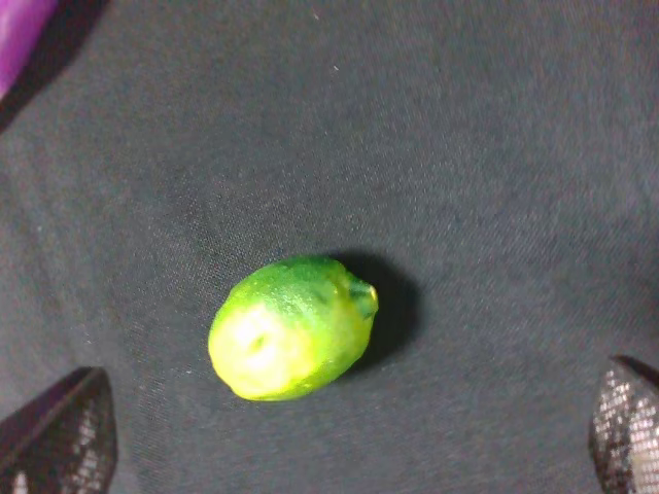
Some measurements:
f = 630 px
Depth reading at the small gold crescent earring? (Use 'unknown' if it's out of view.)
unknown
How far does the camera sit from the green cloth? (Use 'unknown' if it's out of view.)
unknown
